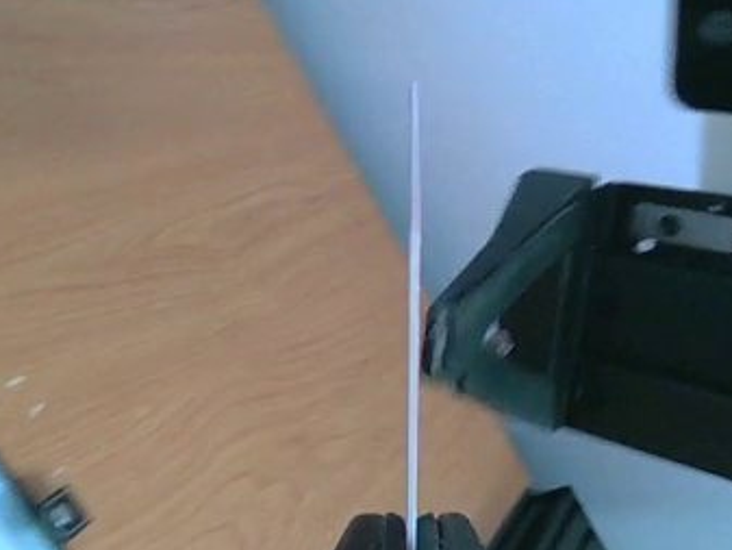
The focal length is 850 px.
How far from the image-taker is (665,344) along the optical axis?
7.88 inches

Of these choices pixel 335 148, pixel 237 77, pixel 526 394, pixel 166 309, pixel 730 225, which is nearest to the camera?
pixel 730 225

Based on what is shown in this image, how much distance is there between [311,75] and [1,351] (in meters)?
0.503

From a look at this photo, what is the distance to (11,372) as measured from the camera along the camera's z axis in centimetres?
43.4

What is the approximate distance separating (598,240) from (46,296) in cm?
34.9

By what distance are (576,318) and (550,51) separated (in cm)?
58.4

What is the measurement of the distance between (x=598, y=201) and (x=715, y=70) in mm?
41

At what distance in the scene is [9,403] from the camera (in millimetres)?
425

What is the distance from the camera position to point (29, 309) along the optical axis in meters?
0.459

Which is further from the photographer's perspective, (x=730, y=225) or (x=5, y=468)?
(x=5, y=468)

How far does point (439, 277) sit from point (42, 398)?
472 mm

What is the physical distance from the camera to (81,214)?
514 mm

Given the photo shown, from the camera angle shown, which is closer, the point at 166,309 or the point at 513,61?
the point at 166,309

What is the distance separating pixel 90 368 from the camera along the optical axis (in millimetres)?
471

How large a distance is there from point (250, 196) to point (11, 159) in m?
0.198

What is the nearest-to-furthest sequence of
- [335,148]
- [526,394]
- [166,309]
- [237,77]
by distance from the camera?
[526,394] → [166,309] → [237,77] → [335,148]

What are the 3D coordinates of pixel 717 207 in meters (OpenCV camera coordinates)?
(0.079, -0.015, 0.189)

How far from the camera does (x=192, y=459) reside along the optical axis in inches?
19.52

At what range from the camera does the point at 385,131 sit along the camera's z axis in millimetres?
834

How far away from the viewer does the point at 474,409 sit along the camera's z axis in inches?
30.25

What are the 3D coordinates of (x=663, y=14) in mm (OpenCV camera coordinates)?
(250, -219, 698)

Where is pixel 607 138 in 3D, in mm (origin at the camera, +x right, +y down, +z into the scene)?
(213, -121, 742)

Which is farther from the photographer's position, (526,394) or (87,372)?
(87,372)
